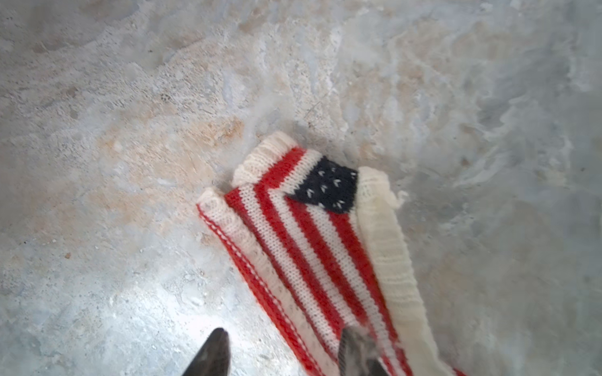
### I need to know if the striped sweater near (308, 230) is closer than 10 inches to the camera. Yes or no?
Yes.

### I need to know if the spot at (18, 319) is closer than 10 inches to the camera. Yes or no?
Yes.

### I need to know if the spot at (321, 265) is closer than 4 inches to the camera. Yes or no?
No.

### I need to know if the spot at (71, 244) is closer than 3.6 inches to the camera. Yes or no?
No.

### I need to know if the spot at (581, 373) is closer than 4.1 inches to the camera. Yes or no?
No.

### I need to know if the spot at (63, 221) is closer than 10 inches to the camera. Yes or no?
Yes.

